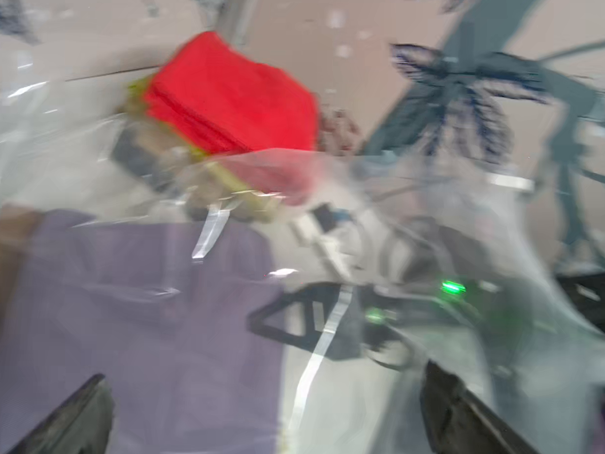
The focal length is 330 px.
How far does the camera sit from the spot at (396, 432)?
around 48.8 cm
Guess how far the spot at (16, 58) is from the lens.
around 46.4 cm
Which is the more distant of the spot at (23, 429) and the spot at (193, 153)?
the spot at (193, 153)
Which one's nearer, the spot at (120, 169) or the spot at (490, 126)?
the spot at (120, 169)
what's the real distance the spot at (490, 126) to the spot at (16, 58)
around 81.8 cm
